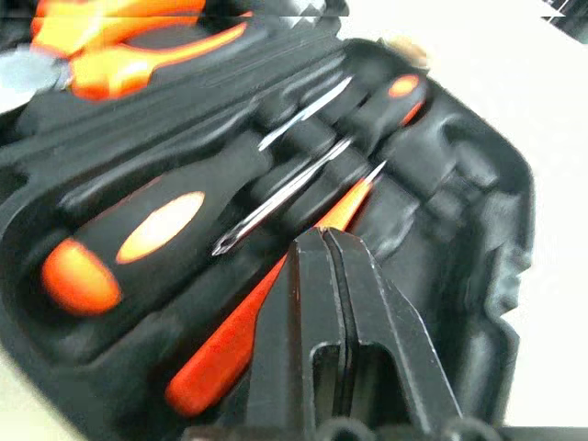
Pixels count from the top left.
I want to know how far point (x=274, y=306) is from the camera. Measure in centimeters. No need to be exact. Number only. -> 7
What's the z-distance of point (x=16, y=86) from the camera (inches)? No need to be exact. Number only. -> 4
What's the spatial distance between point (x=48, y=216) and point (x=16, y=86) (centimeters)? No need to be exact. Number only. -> 5
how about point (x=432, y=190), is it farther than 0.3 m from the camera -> no
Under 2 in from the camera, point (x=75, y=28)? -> no
